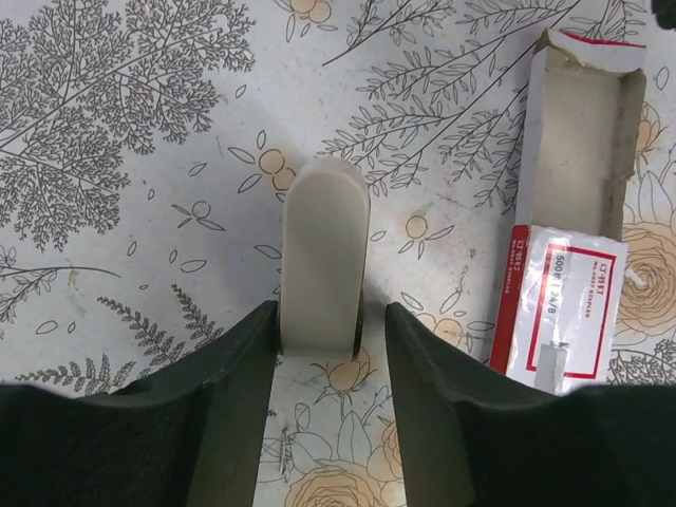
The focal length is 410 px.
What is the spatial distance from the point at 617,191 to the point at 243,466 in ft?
0.500

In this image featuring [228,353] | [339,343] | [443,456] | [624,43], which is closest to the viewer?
[443,456]

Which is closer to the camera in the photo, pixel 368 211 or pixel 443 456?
pixel 443 456

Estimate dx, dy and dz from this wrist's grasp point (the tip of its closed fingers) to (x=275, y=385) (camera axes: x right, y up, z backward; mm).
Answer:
(-21, -28, -3)

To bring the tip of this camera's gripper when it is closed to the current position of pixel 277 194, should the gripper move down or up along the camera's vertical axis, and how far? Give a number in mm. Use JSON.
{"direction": "up", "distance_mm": 42}

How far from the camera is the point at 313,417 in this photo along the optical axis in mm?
153

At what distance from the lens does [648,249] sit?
6.02 inches

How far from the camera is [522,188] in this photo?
5.72 inches

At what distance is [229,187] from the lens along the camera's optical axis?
15.1cm

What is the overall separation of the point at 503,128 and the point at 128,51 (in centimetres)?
14.2

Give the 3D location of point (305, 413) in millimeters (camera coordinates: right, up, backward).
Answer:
(-13, -58, -153)

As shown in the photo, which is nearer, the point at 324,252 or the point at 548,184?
the point at 324,252

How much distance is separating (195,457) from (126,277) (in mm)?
105

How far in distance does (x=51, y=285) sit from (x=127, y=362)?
0.132ft

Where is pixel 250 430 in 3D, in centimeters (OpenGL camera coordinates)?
(-2.3, -4.5, -10.7)

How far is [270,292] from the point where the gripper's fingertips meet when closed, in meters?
0.023

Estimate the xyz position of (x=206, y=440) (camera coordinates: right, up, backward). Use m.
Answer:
(-0.023, -0.032, -0.071)

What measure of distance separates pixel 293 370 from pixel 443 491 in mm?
87

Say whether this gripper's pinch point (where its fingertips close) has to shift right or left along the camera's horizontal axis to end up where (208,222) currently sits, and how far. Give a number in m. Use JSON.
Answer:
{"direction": "left", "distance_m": 0.045}

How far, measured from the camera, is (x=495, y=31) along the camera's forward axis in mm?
151

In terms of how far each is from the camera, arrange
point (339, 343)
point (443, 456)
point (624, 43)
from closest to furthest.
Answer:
point (443, 456) → point (339, 343) → point (624, 43)

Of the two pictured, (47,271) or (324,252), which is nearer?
(324,252)

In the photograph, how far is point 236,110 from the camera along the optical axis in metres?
0.151

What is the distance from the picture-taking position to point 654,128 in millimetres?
152

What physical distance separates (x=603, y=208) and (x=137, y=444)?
6.47 inches

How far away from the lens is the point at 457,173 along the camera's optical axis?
152 mm

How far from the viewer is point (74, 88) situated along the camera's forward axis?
150 millimetres
